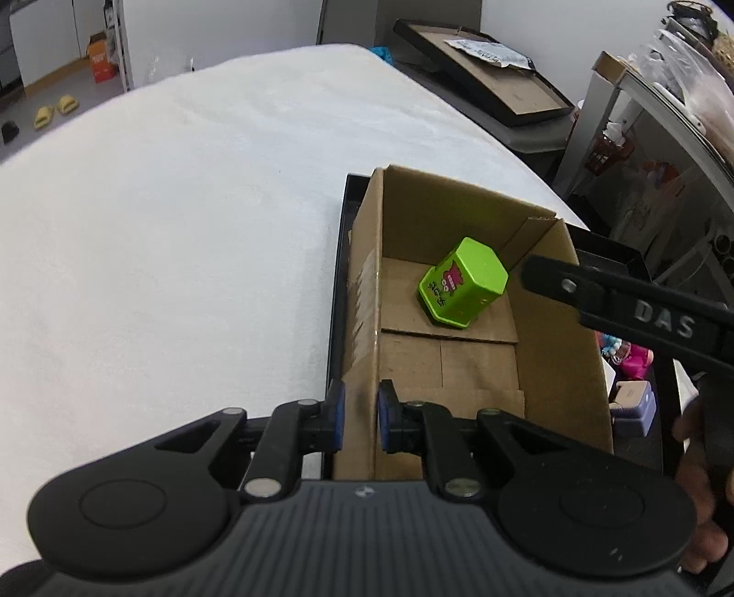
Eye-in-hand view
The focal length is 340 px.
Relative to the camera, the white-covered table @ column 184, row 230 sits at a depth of 28.8 centimeters.
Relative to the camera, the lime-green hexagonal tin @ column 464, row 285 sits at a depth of 23.7 centimeters.
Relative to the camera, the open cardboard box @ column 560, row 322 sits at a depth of 22.9 centimeters.
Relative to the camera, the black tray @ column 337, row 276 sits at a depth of 26.5 centimeters.
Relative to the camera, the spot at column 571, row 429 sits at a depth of 19.5 centimeters.
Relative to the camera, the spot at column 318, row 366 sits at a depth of 25.2 centimeters.
